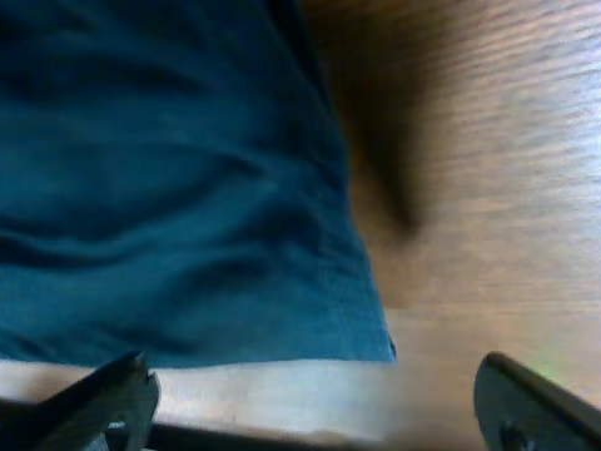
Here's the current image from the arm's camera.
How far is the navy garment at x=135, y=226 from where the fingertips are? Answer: 7.6 cm
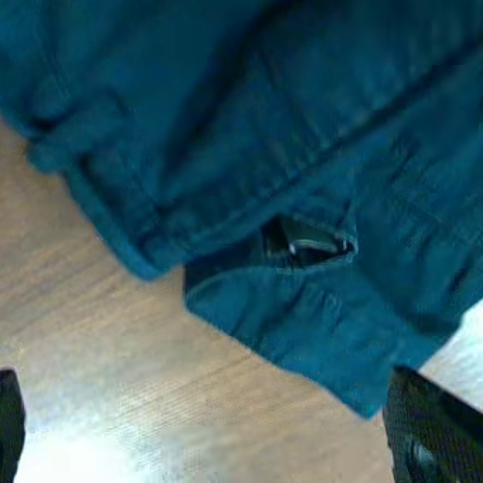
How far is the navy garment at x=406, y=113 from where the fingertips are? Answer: 16.8 cm
